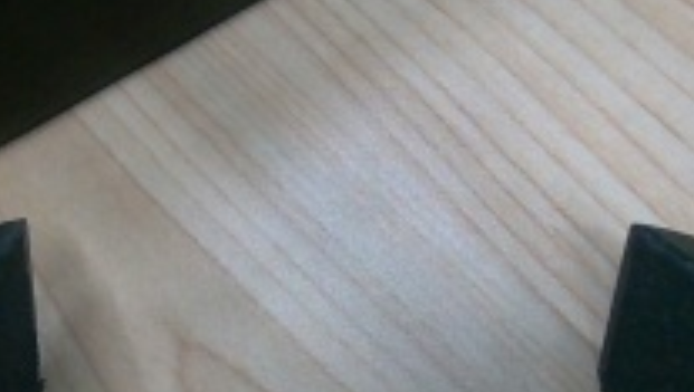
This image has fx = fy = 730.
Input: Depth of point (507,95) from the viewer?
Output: 12.9 centimeters
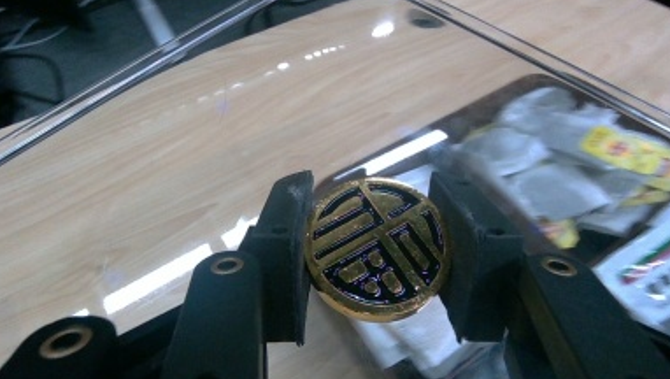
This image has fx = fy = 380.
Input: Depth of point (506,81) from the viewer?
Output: 38.2 centimeters
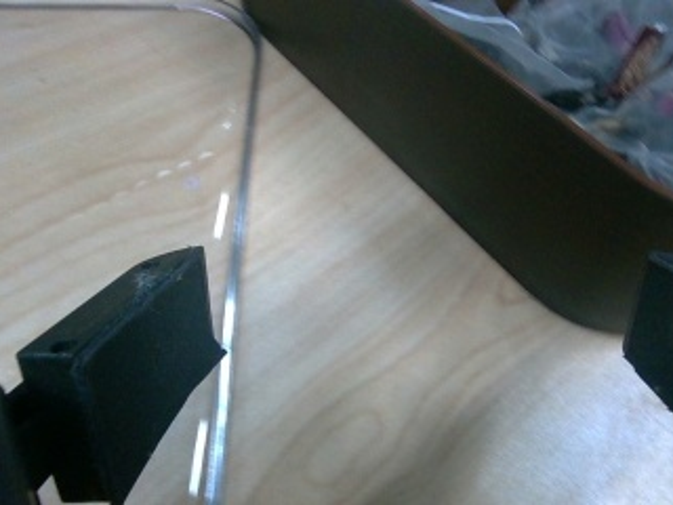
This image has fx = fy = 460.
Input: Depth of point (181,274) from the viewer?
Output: 8.0 centimeters
